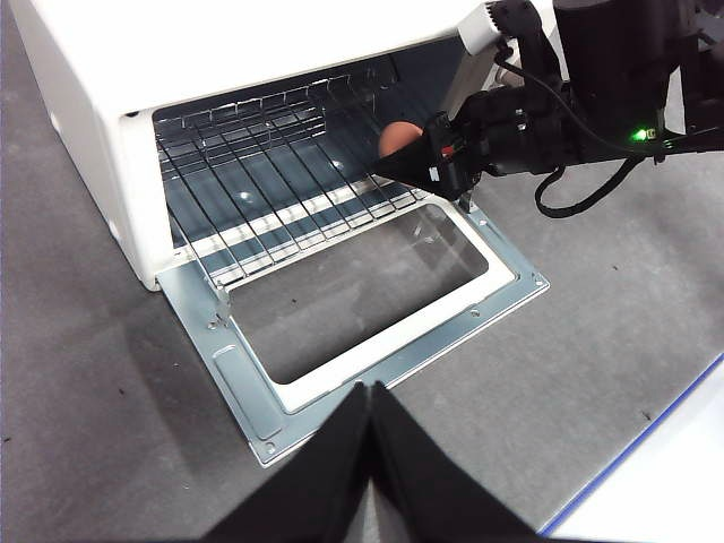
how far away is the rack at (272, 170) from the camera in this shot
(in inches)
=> 19.3 in
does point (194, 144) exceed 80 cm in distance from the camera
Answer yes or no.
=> no
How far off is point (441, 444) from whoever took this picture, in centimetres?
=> 40.7 cm
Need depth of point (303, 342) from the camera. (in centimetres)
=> 42.8 cm
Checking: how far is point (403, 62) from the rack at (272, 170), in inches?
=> 6.4 in
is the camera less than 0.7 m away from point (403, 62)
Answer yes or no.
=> yes
